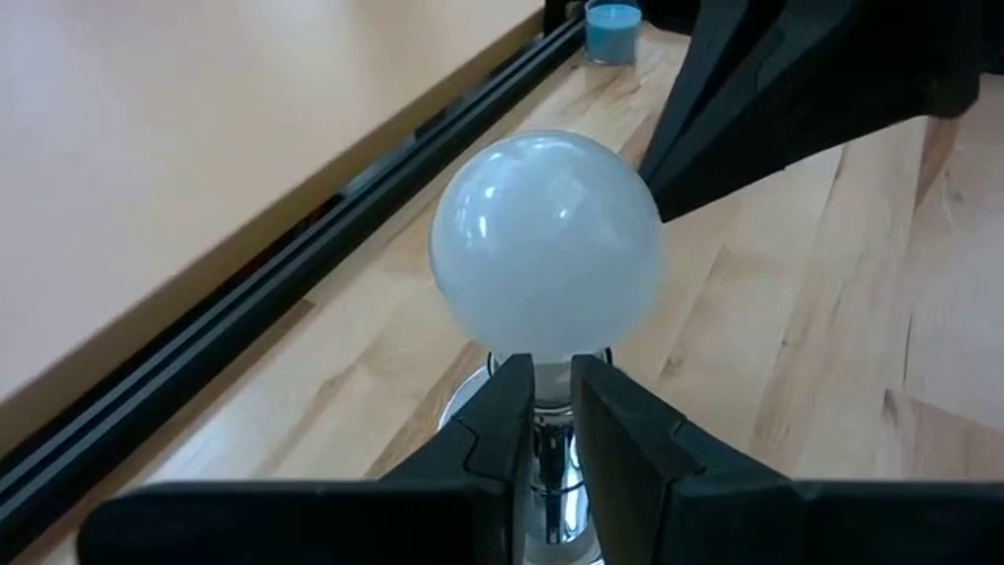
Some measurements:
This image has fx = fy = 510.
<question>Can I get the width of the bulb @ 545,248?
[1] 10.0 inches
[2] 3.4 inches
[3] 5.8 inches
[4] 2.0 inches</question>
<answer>4</answer>
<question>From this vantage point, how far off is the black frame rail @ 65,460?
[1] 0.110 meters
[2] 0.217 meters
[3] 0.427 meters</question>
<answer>2</answer>
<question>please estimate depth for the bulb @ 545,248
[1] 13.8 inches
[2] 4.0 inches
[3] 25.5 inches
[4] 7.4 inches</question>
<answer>2</answer>
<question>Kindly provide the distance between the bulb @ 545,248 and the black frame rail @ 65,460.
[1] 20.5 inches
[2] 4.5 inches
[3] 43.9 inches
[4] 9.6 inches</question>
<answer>4</answer>
